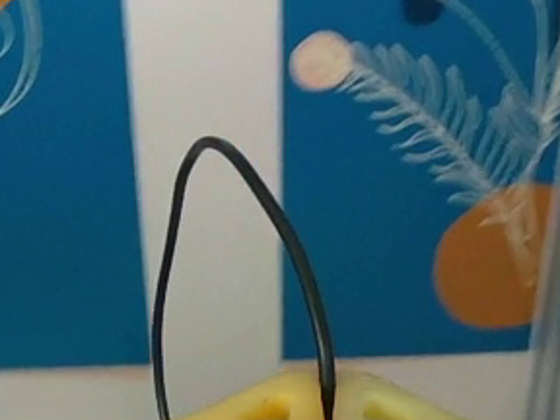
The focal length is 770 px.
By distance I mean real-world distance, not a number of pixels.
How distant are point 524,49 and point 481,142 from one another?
9.0cm

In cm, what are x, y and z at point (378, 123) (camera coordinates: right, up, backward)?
(8.5, 7.5, -65.5)

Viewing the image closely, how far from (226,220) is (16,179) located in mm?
183

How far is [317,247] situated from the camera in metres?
0.71

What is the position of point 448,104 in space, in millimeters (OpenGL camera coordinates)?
(145, 92, -650)

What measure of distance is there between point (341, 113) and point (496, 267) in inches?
8.74

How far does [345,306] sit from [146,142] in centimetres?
24.6

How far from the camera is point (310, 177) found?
0.68 m

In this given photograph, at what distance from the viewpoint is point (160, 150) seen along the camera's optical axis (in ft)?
2.16

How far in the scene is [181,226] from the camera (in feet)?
2.28

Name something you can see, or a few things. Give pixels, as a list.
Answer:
- black strand [210, 144]

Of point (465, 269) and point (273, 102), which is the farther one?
point (465, 269)

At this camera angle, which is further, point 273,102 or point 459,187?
point 459,187

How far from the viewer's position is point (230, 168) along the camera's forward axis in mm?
669

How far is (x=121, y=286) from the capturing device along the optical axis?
28.32 inches

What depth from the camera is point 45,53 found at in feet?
2.02

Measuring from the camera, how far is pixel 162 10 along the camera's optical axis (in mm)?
602
